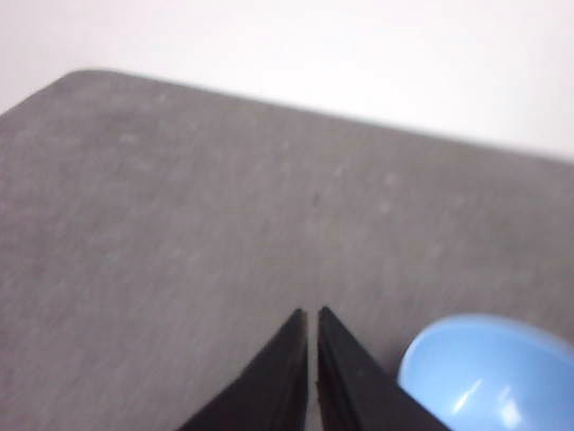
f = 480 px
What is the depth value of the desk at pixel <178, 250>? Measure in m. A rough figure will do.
About 0.39 m
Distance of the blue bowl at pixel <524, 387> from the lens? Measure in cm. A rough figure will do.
About 30 cm
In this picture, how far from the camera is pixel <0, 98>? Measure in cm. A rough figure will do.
About 72 cm
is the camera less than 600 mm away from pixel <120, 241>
Yes
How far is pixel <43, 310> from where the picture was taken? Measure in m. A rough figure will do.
About 0.31 m
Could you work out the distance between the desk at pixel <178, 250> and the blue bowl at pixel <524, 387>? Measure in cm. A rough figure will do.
About 26 cm
